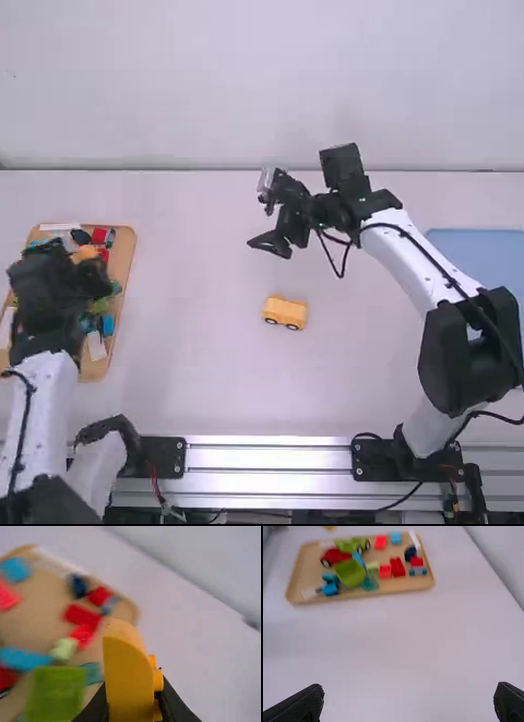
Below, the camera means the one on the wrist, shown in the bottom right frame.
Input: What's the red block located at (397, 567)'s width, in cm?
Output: 3.2 cm
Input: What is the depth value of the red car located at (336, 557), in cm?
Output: 50.0 cm
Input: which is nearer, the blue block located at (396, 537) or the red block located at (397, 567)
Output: The red block
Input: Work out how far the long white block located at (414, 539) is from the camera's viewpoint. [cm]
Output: 52.9 cm
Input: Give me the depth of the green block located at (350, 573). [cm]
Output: 46.9 cm
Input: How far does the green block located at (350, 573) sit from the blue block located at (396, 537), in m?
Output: 0.211 m
